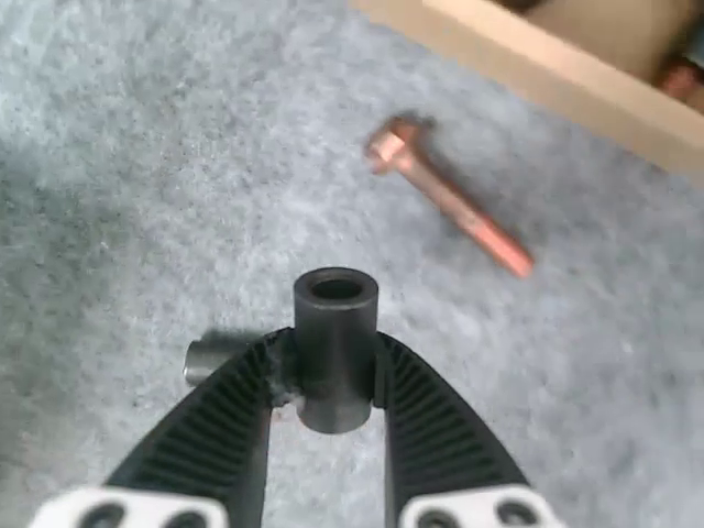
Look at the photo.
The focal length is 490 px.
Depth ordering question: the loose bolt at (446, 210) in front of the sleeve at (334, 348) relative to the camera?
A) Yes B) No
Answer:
B) No
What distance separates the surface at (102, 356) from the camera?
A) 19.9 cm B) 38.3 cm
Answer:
A) 19.9 cm
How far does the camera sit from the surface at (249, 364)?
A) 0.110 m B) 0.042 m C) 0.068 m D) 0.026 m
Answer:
A) 0.110 m
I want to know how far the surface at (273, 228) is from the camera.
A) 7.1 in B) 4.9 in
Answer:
A) 7.1 in
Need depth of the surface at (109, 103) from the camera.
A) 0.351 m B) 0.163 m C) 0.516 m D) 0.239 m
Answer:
B) 0.163 m
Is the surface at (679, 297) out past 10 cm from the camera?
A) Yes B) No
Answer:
A) Yes
